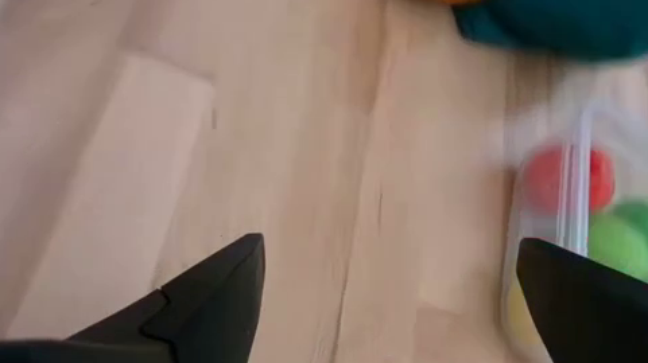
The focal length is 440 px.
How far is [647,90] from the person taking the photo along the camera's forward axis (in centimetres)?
44.2

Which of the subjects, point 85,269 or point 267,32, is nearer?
point 85,269

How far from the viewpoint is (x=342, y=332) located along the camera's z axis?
0.734ft

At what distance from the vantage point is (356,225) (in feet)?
0.80

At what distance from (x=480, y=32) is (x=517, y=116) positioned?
7.0cm

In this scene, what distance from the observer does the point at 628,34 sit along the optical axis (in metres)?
0.30

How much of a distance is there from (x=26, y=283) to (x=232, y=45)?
5.81 inches

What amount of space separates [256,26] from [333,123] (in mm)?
70

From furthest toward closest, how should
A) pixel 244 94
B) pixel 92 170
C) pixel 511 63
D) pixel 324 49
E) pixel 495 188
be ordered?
pixel 511 63 → pixel 495 188 → pixel 324 49 → pixel 244 94 → pixel 92 170

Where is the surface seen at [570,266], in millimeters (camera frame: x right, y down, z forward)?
(50, 18, 86)

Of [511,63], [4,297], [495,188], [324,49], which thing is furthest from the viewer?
[511,63]

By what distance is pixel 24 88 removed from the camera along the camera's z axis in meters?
0.19

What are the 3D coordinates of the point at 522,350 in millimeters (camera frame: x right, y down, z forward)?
(124, 106, 266)

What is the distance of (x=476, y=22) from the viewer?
1.058ft

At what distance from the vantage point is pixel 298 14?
0.27m

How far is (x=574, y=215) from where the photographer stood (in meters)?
0.23

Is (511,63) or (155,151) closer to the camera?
(155,151)

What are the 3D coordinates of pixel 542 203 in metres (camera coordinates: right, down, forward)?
(0.143, 0.015, 0.277)

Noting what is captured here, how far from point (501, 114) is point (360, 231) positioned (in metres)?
0.16

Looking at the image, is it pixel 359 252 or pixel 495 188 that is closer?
pixel 359 252

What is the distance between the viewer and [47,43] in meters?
0.20

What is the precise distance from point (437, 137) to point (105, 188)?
0.20 meters

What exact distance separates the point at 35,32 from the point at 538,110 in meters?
0.34
